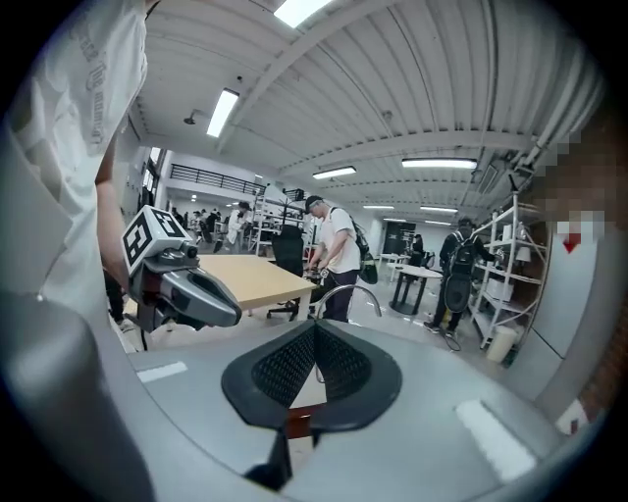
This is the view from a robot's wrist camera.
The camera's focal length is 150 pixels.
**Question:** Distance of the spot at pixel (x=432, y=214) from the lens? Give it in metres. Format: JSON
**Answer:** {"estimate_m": 4.39}

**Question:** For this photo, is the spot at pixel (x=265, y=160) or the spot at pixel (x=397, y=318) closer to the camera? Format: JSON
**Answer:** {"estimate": "spot at pixel (x=397, y=318)"}

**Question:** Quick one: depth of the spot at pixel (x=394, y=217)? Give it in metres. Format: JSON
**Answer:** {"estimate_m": 4.88}

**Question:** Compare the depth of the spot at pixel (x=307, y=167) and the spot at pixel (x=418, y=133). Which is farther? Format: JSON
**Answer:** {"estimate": "spot at pixel (x=307, y=167)"}

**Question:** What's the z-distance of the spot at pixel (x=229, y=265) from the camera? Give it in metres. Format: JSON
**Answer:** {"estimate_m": 1.11}

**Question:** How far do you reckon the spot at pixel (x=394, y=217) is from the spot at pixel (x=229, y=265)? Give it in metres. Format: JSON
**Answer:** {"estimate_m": 5.37}

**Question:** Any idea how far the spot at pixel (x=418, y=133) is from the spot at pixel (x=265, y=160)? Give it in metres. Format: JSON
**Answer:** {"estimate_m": 3.70}

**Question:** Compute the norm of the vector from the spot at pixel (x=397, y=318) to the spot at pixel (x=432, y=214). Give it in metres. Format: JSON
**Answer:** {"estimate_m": 4.37}

